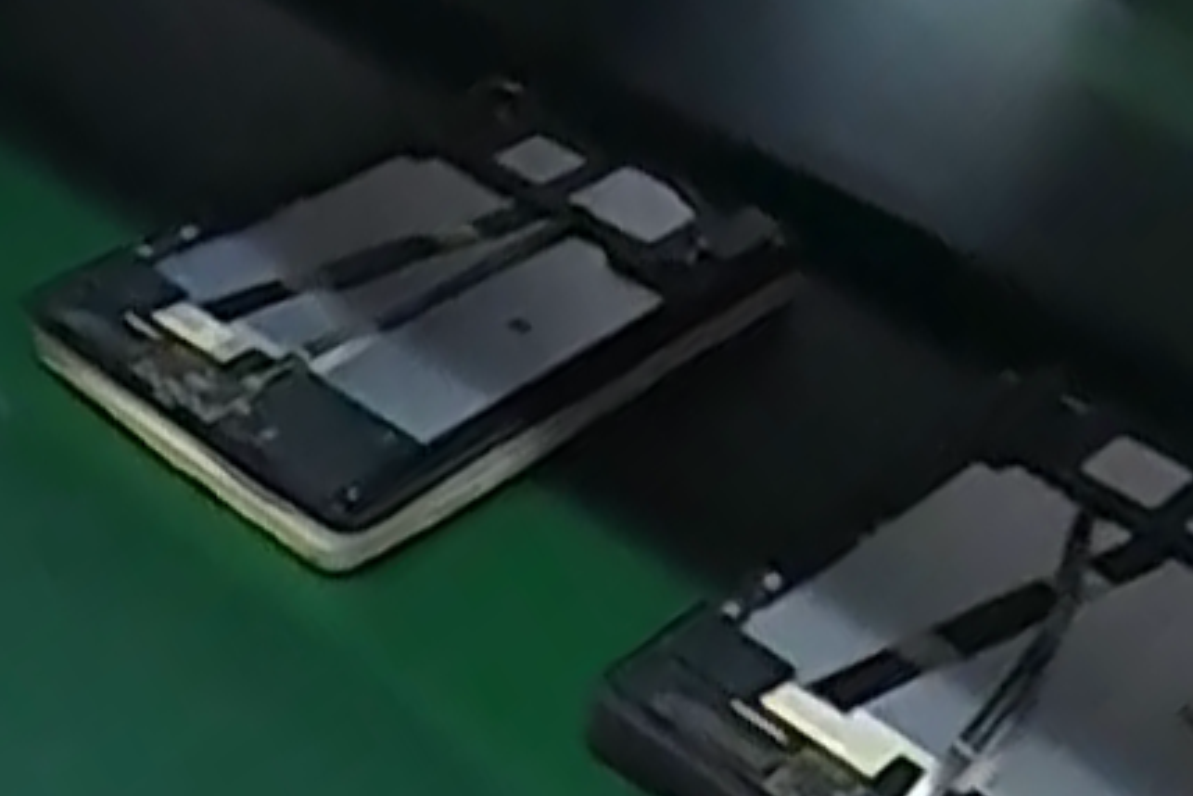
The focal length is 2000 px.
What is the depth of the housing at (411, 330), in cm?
70.5
